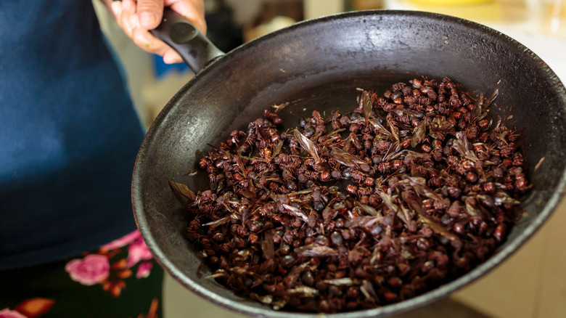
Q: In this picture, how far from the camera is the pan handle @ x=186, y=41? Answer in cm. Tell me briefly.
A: Measured from the camera, the pan handle @ x=186, y=41 is 47.0 cm away.
